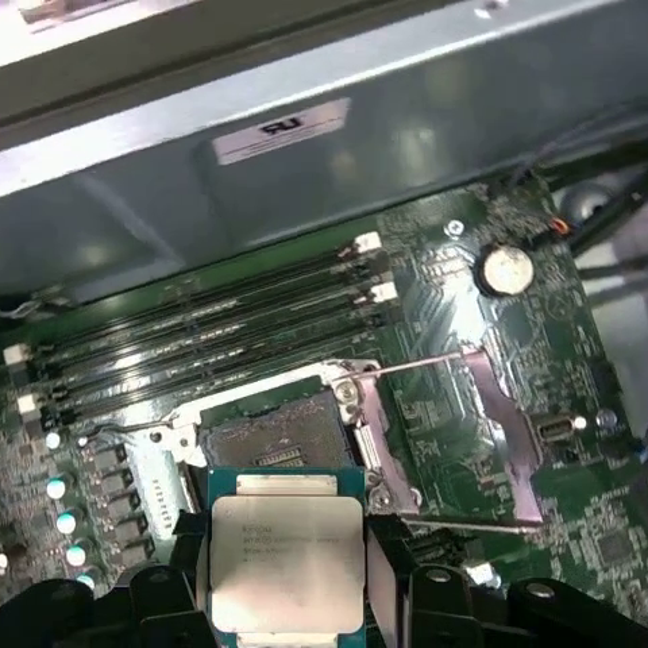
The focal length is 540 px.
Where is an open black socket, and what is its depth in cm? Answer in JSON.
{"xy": [269, 443], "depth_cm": 22.3}
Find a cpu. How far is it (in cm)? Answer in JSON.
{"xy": [286, 554], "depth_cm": 14.4}
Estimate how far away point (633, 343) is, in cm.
23.6
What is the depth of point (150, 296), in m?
0.230
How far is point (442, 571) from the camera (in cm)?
10.8
